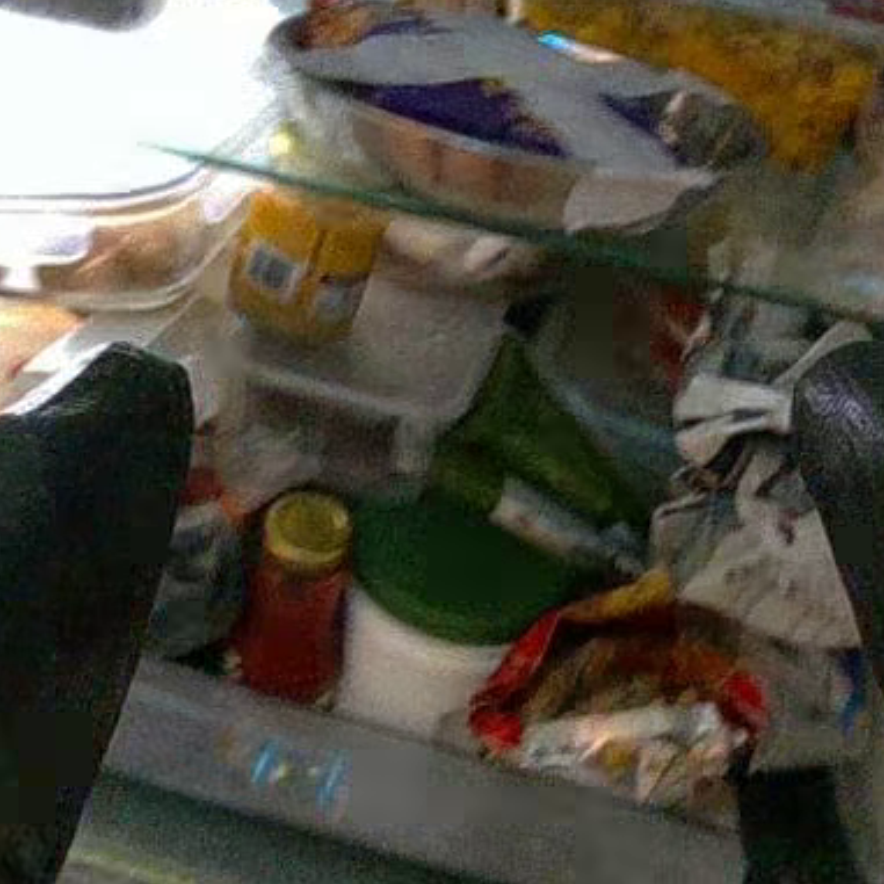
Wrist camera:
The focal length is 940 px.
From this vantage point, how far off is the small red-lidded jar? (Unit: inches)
About 15.6 inches.

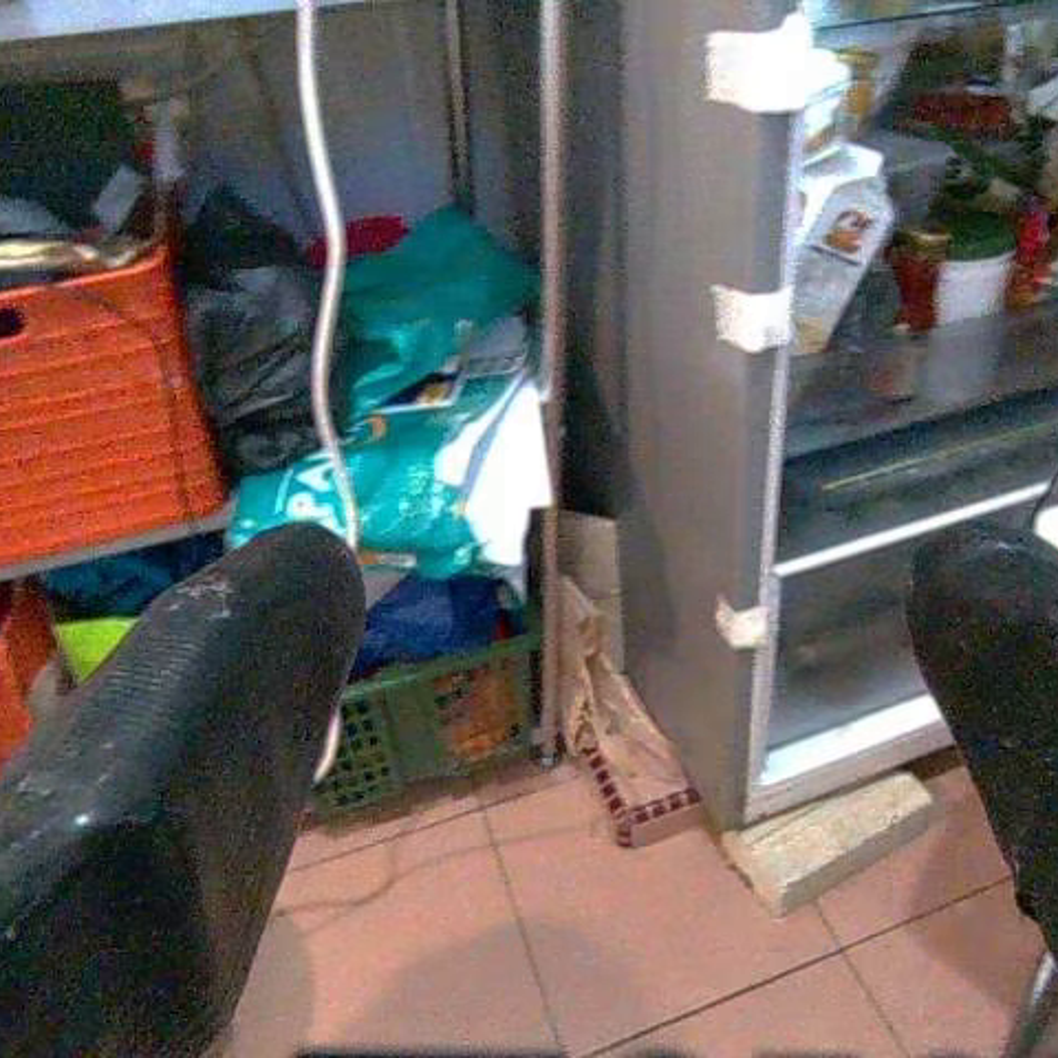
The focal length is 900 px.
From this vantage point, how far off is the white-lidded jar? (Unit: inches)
About 30.2 inches.

